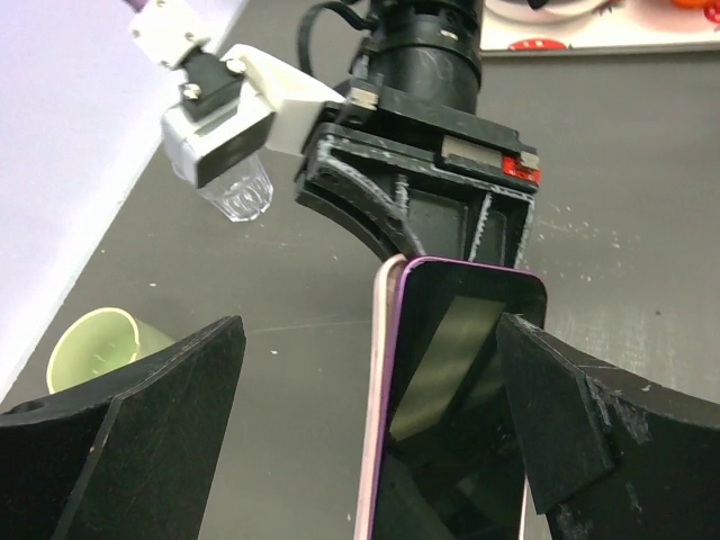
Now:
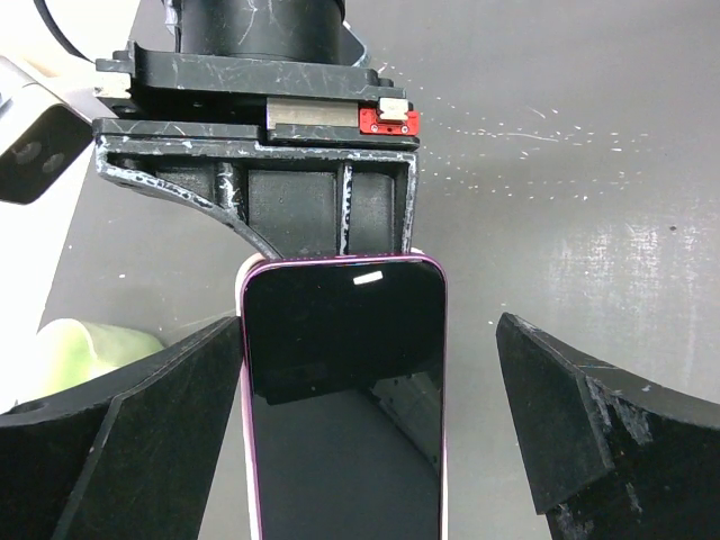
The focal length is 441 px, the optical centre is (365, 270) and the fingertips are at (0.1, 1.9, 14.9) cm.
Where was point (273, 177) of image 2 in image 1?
[422, 196]
